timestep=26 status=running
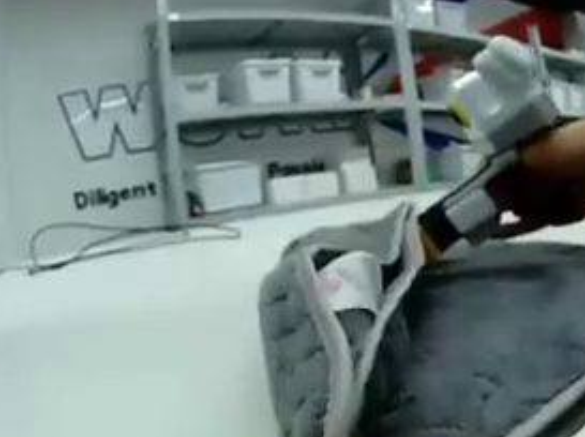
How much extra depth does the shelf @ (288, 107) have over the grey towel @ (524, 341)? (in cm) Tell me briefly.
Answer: The shelf @ (288, 107) is 222 cm farther back.
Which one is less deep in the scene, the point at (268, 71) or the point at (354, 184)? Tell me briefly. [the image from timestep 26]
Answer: The point at (268, 71) is in front.
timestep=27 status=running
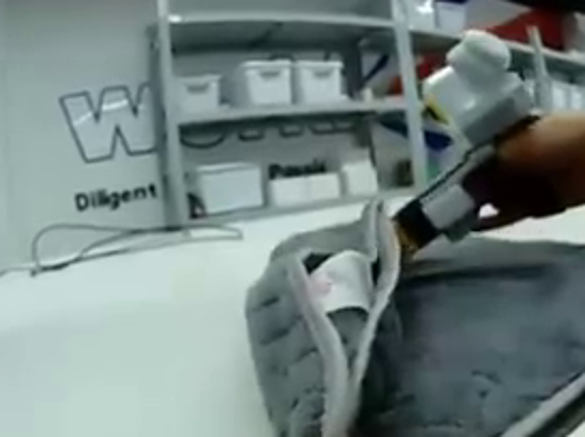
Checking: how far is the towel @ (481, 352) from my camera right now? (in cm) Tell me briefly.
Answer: Somewhere near 19 cm.
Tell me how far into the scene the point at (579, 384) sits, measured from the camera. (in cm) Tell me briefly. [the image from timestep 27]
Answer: It's roughly 14 cm from the lens.
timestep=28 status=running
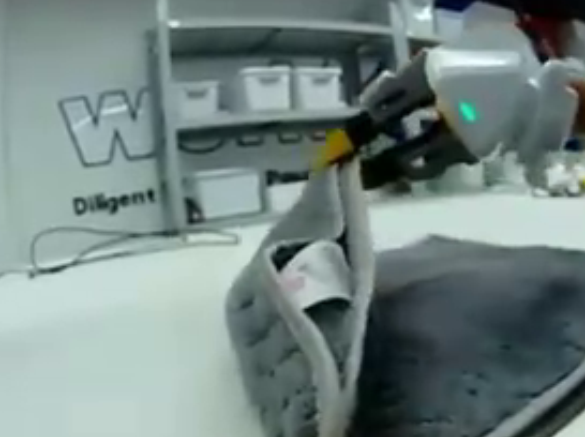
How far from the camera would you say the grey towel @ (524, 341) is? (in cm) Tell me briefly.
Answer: The depth is 19 cm.
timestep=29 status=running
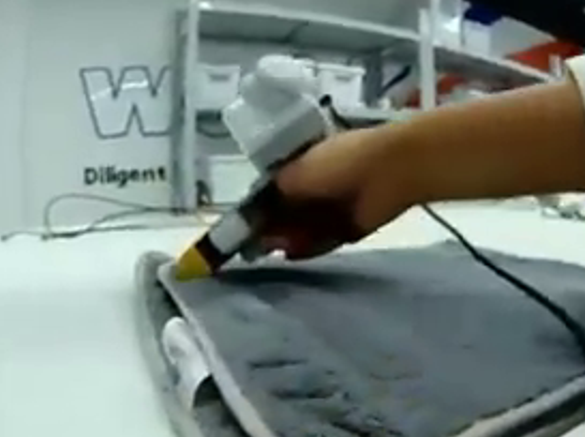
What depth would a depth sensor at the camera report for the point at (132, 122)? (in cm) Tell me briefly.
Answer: Depth: 271 cm.
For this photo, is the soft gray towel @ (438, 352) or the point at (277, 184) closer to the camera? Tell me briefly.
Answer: The soft gray towel @ (438, 352).
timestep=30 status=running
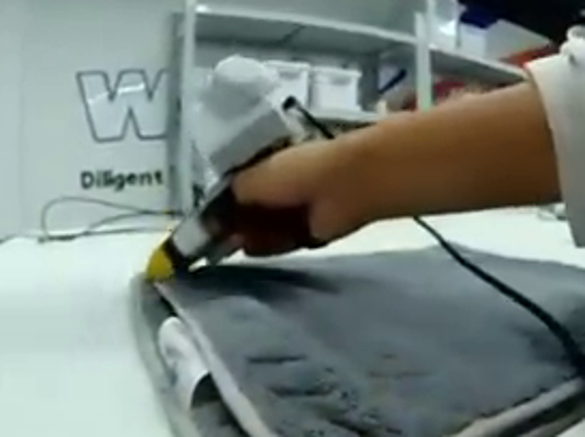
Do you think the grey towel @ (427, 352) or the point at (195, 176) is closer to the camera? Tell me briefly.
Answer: The grey towel @ (427, 352) is the nearer one.
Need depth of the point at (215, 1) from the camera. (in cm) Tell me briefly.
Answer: 289 cm from the camera.
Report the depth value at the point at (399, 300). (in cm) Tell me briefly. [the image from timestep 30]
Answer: The point at (399, 300) sits about 28 cm away.
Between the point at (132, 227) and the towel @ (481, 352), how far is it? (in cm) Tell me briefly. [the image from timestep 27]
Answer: roughly 278 cm
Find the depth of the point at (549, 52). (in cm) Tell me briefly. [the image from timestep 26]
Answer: Maybe 343 cm.
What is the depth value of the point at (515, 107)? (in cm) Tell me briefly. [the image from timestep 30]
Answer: 22 cm.
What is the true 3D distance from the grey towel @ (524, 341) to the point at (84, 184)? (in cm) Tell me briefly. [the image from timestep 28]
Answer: The distance is about 282 cm.
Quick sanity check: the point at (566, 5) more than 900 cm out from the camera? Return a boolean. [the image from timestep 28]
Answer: false
